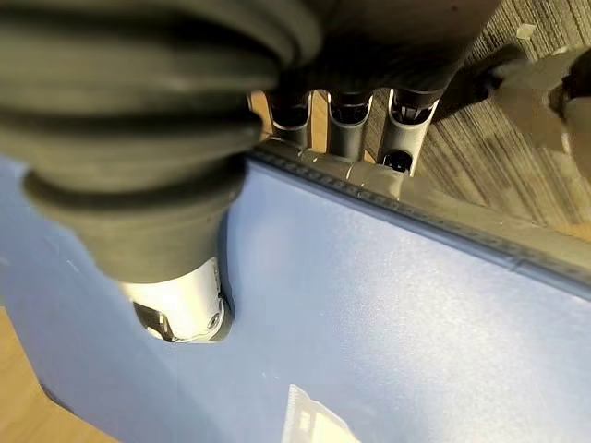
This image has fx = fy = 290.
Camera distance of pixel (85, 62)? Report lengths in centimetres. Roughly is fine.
4 centimetres.
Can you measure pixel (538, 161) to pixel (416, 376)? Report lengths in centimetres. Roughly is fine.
81 centimetres.
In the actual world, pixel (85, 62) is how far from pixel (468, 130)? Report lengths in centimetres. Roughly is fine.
78 centimetres.
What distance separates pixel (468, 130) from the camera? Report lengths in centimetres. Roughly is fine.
65 centimetres.
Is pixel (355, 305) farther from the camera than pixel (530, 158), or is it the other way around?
Pixel (530, 158).
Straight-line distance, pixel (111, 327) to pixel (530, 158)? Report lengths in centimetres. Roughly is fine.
86 centimetres.
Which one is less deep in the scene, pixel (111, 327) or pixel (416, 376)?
Pixel (416, 376).
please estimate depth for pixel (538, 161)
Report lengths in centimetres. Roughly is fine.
66 centimetres.
